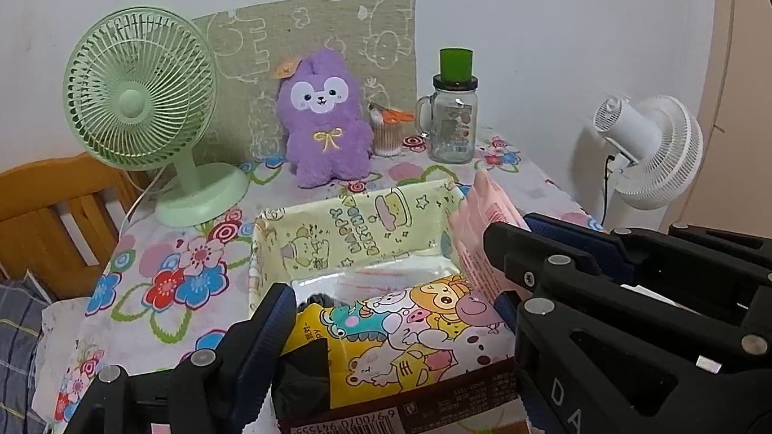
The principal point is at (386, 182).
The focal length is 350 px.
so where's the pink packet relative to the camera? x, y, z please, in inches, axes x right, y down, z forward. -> (1.7, 0.1, 5.9)
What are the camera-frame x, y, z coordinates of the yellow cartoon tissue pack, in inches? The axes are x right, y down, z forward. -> (0.3, 1.7, 3.5)
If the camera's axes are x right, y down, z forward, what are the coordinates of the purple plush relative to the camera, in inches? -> (-4.5, -5.8, 20.2)
